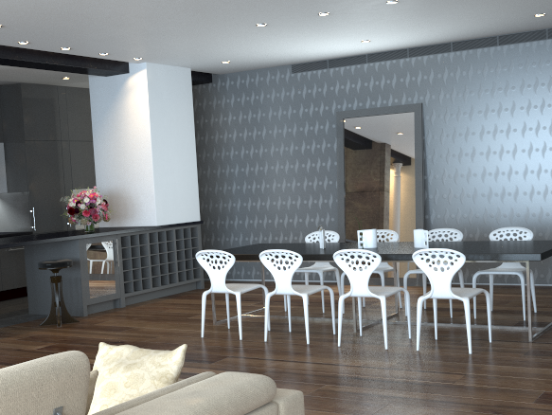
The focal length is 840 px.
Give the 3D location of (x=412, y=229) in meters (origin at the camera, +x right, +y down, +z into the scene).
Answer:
(1.72, 0.28, 10.64)

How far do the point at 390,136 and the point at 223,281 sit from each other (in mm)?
4055

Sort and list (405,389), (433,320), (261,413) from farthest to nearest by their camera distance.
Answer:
(433,320) → (405,389) → (261,413)

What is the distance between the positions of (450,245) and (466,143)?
9.60 ft

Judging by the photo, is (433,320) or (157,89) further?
(157,89)

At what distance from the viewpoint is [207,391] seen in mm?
2939

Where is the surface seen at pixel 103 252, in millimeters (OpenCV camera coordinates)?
(-2032, 531, 9865)

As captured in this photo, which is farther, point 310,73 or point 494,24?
point 310,73

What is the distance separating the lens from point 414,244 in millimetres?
7821

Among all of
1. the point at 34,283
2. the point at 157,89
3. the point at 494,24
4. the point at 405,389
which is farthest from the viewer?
the point at 157,89

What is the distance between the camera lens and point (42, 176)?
473 inches

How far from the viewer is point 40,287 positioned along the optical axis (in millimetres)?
9882

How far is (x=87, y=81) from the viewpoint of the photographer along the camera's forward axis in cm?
1215

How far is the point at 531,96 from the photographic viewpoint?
9.94 metres

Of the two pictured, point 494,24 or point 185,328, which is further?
point 494,24

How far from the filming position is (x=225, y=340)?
7.61 meters

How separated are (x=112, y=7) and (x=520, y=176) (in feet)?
17.4

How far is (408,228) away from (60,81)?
5290mm

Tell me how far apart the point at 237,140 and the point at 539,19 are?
4625mm

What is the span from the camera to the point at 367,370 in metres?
6.12

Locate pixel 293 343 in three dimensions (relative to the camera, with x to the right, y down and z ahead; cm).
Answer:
(15, 119, 730)

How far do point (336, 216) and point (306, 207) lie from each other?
48cm

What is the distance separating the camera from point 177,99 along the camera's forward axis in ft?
36.4
